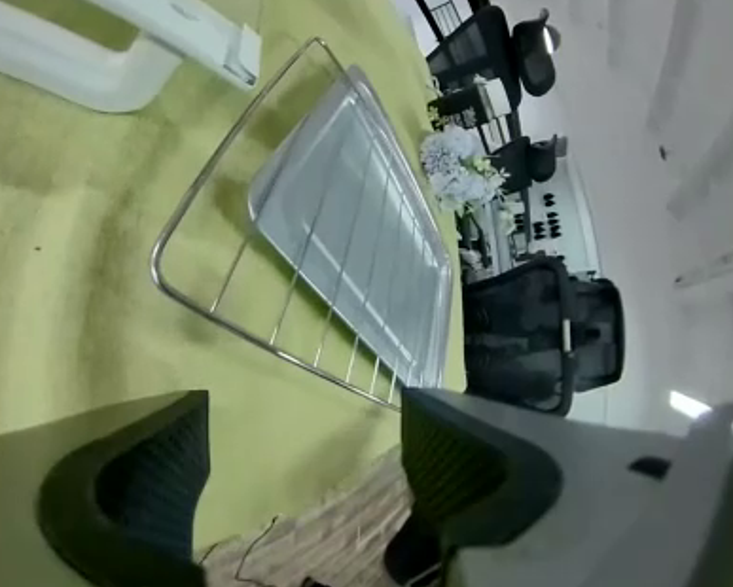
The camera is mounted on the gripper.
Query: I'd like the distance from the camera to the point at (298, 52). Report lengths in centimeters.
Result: Around 16.5 cm.
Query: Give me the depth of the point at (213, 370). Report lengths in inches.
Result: I'd say 4.5 in.
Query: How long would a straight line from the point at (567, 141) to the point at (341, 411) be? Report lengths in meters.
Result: ~6.751 m
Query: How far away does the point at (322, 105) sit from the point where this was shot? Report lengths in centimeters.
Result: Looks like 16.3 cm.
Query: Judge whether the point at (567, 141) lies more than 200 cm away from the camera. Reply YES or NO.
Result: YES
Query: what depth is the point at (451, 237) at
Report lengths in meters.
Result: Somewhere near 0.530 m.
